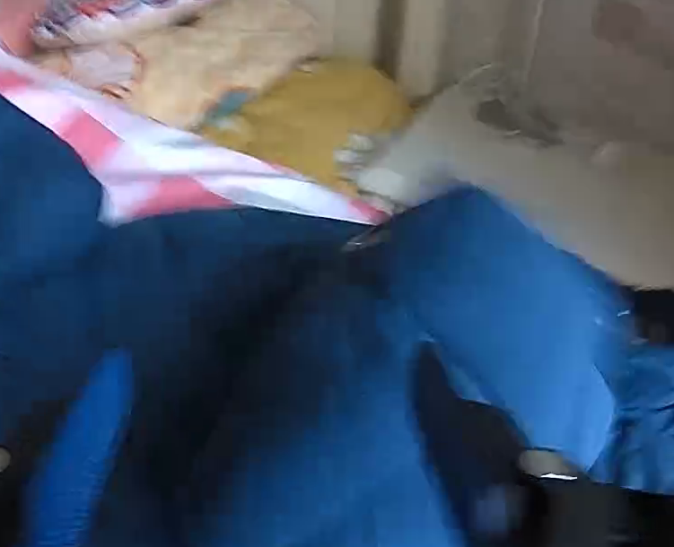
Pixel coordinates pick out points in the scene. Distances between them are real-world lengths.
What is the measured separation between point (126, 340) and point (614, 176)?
728 mm

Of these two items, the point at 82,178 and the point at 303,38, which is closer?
the point at 82,178

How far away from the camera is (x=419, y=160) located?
2.410ft

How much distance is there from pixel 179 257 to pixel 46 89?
0.26 m

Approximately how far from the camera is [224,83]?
783mm

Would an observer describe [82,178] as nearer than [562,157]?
Yes

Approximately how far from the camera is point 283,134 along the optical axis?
77.5 centimetres

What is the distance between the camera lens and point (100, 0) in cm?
77.2

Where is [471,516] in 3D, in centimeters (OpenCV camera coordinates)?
(2.3, 4.1, 8.5)

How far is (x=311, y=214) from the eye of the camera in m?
0.37

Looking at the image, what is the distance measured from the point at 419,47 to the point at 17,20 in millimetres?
880

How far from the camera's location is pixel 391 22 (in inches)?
35.92

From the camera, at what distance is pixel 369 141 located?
0.79m

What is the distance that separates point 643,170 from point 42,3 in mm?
1330

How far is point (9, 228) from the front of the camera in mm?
277

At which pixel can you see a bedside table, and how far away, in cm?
[558,182], 71.9 cm

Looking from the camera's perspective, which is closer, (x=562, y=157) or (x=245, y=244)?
(x=245, y=244)

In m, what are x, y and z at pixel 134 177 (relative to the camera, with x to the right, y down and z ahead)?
(-0.149, -0.070, 0.385)
